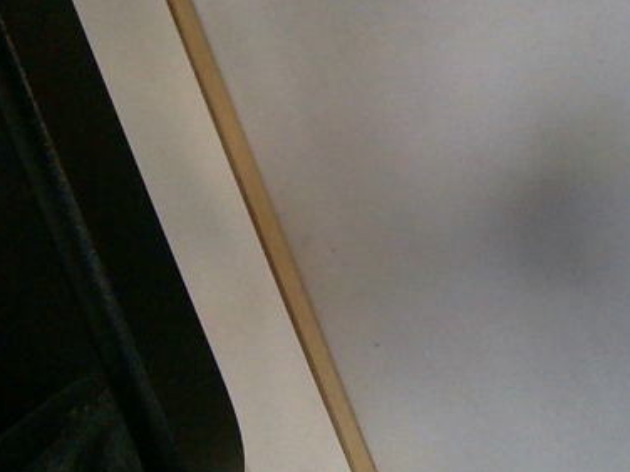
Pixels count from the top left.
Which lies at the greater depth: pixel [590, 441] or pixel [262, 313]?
pixel [262, 313]
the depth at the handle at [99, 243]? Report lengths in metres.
0.085 m
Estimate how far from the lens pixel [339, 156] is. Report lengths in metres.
0.238 m
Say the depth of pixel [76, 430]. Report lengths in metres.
0.081 m
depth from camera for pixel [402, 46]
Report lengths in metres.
0.218 m
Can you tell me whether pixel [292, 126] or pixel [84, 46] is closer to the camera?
pixel [84, 46]
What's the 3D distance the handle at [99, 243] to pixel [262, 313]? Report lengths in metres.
0.181 m
